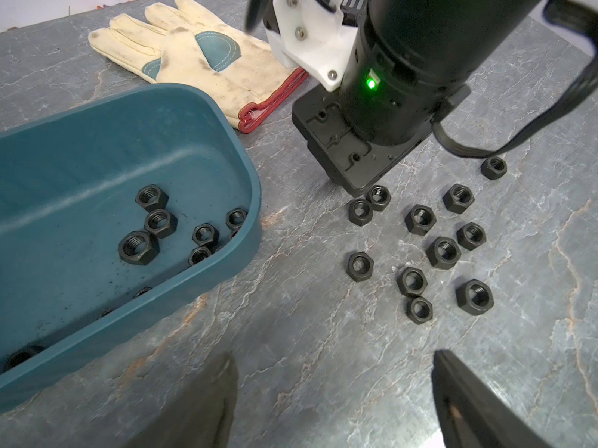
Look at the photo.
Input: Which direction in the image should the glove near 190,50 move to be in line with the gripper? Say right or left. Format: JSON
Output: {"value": "right"}
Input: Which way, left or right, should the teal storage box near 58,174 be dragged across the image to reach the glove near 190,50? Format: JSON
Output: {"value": "right"}
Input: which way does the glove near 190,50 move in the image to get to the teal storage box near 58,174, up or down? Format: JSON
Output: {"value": "down"}
